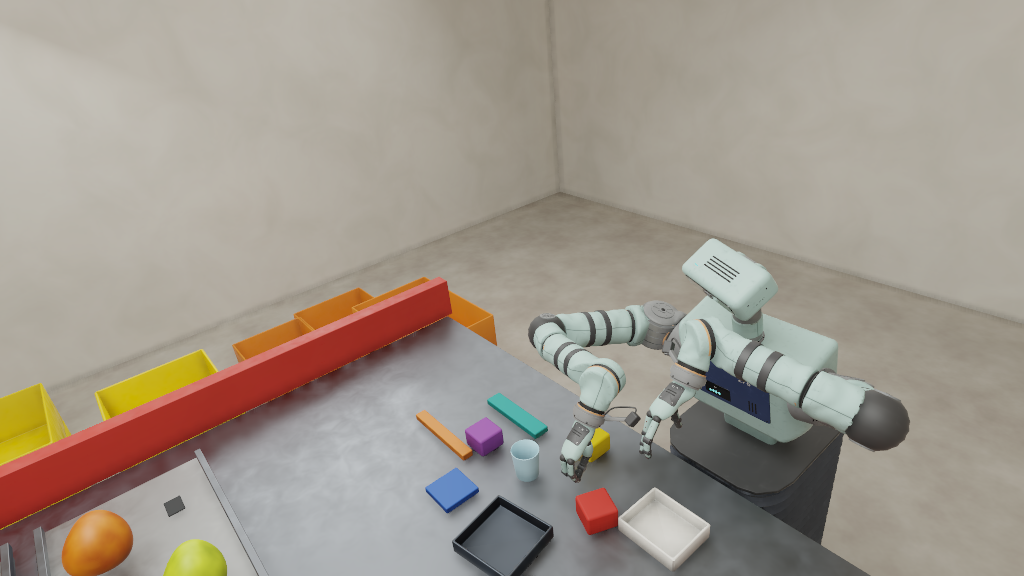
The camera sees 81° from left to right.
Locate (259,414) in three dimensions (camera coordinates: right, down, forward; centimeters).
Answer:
(-71.5, 35.8, 169.6)

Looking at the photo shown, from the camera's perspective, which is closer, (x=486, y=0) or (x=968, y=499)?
(x=968, y=499)

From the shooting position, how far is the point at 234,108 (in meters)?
3.639

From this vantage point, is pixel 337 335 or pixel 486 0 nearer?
pixel 337 335

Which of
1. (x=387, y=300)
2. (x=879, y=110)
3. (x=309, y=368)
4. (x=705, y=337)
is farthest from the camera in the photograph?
(x=879, y=110)

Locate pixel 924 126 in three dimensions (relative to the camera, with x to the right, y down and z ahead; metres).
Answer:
(2.189, -0.857, 3.178)

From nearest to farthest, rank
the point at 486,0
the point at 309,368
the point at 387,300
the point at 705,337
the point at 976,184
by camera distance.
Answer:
the point at 705,337, the point at 309,368, the point at 387,300, the point at 976,184, the point at 486,0

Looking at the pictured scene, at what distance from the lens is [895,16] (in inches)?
121.88

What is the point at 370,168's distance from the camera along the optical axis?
14.230 feet

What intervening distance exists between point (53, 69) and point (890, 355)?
14.750 ft

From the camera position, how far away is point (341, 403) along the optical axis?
1.705 m

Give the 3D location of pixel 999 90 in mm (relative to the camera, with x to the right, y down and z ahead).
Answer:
(2348, -951, 2883)

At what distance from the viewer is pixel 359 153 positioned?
13.933 feet

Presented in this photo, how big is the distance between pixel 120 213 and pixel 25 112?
2.129 feet

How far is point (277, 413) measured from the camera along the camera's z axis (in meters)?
1.693

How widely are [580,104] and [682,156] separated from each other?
1.074m

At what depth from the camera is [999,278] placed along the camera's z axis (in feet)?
10.403

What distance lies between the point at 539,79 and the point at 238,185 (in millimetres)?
2600

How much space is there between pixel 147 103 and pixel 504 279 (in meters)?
2.362

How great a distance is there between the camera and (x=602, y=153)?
504.8 centimetres

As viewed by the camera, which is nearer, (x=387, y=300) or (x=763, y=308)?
(x=387, y=300)

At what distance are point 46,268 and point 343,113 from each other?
1.945 meters

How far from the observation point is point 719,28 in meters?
3.850
